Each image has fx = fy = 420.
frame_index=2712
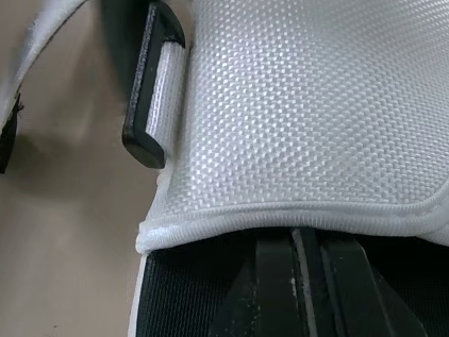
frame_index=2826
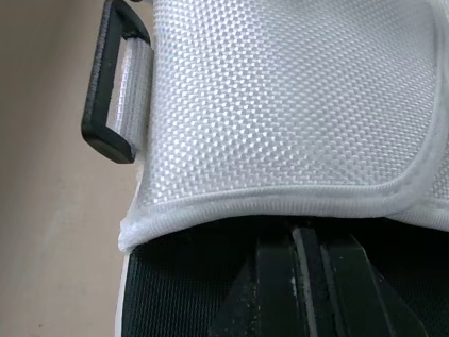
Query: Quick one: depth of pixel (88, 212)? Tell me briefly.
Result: Approximately 13.9 centimeters.
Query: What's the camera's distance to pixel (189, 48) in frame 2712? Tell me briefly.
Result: Close to 10.4 centimeters.
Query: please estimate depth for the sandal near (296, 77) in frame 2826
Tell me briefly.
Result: 9.4 centimeters, roughly.
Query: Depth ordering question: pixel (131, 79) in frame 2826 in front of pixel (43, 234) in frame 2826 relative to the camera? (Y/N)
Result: Y
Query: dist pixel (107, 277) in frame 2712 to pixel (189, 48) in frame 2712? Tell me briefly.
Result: That's roughly 7.1 centimeters.
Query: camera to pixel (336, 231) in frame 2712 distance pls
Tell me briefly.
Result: 7.6 centimeters, roughly.
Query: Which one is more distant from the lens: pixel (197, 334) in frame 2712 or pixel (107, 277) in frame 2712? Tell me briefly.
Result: The more distant is pixel (107, 277) in frame 2712.
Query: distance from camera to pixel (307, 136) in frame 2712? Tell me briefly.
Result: Around 8.3 centimeters.
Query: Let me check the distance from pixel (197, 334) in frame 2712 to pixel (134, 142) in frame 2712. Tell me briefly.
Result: The distance is about 4.3 centimeters.
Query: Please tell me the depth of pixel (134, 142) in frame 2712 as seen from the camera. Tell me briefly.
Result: 8.8 centimeters, roughly.
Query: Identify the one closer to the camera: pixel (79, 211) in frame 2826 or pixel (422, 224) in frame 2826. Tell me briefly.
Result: I'd say pixel (422, 224) in frame 2826.
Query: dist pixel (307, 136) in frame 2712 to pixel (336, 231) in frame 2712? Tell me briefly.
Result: ~2.0 centimeters
